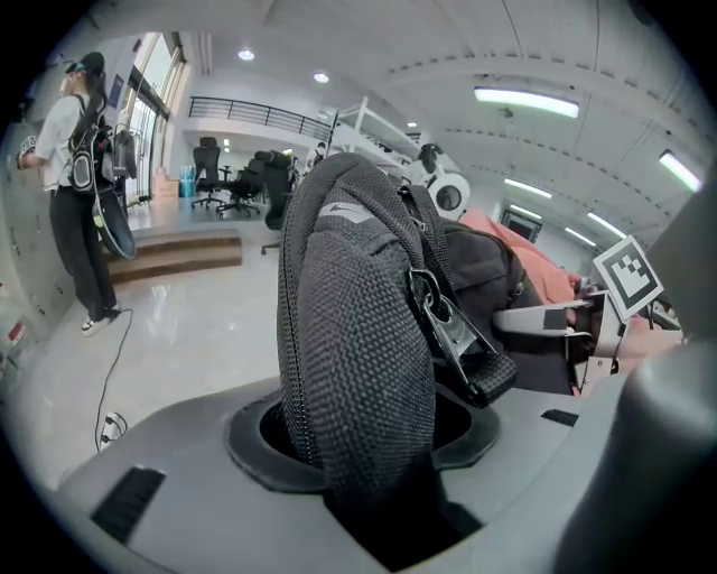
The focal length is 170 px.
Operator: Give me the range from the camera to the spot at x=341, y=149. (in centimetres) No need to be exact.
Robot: That's 171 cm.
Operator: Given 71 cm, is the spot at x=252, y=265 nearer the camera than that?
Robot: No.
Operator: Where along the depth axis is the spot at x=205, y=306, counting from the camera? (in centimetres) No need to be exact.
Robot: The camera is 92 cm from the spot at x=205, y=306.
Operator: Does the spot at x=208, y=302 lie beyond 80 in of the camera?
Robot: No.
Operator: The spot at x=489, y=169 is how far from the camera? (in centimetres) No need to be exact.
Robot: Roughly 332 cm from the viewpoint.
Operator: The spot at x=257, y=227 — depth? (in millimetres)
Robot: The depth is 1871 mm.
